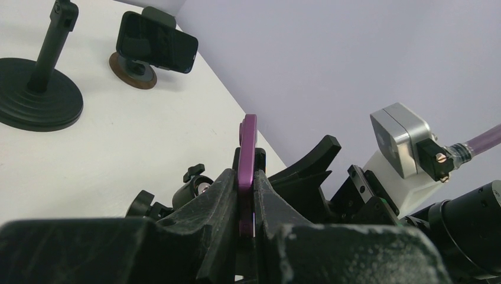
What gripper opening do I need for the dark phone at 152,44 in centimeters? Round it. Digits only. 7
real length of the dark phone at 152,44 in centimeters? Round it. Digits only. 15
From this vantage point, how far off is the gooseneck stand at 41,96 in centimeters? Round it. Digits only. 33
